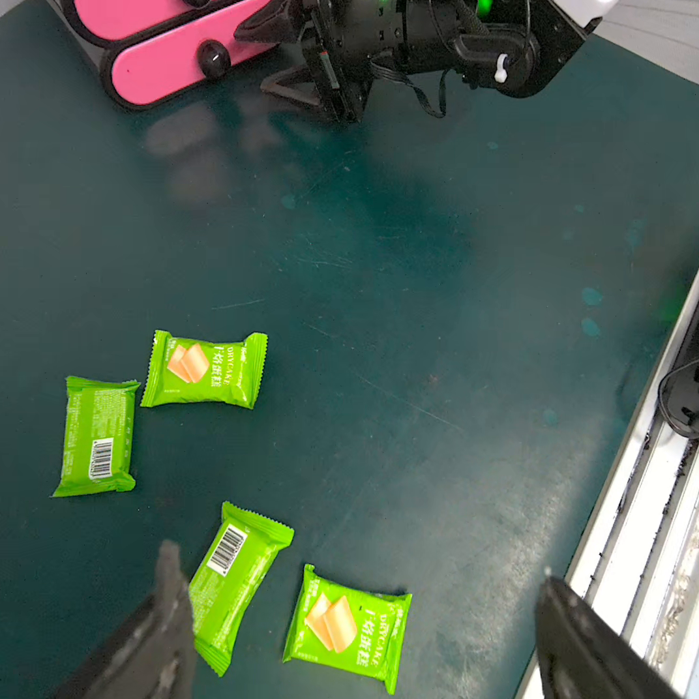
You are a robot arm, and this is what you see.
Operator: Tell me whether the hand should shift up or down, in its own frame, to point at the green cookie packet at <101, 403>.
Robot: down
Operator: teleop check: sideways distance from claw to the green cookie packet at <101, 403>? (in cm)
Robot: left by 18.8cm
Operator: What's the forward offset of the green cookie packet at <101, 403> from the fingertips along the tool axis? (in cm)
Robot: roughly 20.2cm
